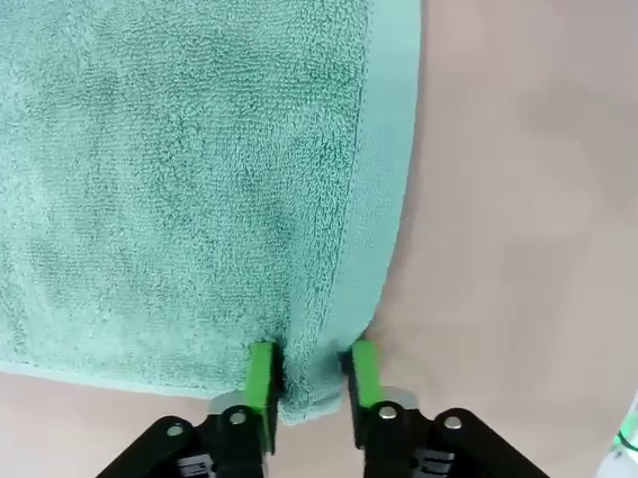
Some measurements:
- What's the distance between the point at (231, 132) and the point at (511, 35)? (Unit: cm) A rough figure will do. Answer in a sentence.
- I'd say 11cm.
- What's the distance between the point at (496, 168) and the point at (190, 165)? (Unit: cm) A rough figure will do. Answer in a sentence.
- I'd say 11cm.
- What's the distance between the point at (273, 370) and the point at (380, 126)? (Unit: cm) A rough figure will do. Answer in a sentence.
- I'd say 9cm.
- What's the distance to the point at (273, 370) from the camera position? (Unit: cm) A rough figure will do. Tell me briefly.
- Close to 14cm.
